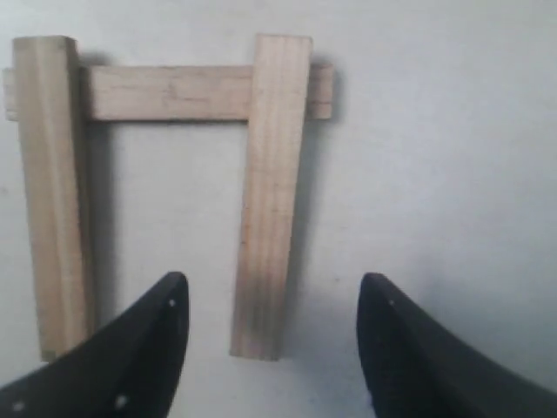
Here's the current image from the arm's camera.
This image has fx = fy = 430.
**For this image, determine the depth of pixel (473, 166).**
Approximately 5.7 inches.

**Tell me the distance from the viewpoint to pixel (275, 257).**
Approximately 5.2 inches.

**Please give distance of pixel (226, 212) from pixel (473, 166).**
Approximately 3.3 inches.

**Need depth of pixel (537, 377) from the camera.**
Approximately 6.0 inches.

